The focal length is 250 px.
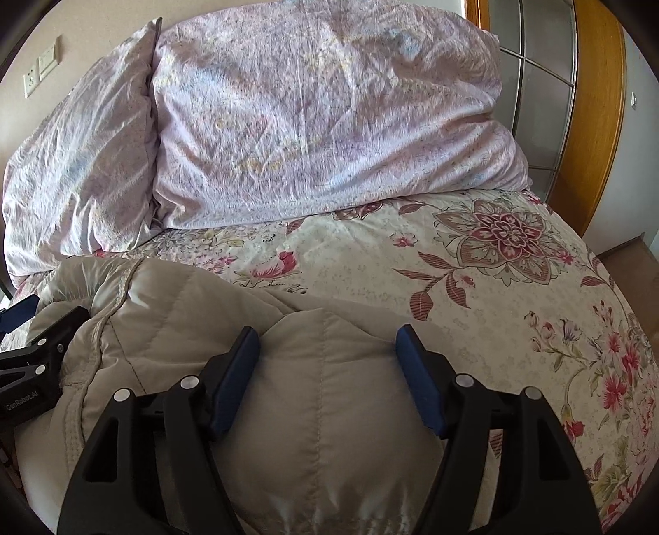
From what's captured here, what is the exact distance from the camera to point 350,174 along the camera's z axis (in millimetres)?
272

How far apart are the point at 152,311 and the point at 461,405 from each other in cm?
14.2

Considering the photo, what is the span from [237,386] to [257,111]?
0.272 m

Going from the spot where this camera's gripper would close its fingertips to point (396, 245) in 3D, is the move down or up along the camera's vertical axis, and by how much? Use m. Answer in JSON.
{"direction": "up", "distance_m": 0.058}

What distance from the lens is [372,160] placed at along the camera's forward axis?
0.265 m

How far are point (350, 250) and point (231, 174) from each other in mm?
167

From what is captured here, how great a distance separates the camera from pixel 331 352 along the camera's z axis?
11.6cm

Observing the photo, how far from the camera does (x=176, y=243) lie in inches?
10.85

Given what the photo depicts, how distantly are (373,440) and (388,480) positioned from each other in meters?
0.021

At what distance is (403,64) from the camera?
0.225 meters

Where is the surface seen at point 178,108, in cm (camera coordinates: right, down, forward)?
(-19.2, -20.5, 23.8)

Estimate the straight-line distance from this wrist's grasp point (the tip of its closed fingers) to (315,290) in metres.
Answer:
0.082

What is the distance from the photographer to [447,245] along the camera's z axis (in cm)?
23.4

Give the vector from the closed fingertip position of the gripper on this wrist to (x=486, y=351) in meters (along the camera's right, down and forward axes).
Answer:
(0.113, 0.024, 0.023)

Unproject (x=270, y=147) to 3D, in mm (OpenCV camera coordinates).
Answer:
(-67, -138, 265)

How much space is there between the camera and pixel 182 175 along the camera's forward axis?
272mm

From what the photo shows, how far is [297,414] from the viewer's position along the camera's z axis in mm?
94

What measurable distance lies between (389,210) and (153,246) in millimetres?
299

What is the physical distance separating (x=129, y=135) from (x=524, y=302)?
503mm

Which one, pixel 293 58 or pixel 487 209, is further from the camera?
pixel 487 209

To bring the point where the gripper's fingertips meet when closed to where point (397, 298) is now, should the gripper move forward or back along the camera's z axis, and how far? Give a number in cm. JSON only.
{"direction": "forward", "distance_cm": 6.7}

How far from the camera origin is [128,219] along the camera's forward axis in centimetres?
26.4

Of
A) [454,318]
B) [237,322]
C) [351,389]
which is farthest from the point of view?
[454,318]

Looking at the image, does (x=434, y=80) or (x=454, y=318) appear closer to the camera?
(x=454, y=318)

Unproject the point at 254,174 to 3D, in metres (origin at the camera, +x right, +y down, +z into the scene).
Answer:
(-0.086, -0.109, 0.275)

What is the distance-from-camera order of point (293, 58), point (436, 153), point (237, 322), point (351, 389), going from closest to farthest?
point (351, 389) → point (237, 322) → point (293, 58) → point (436, 153)
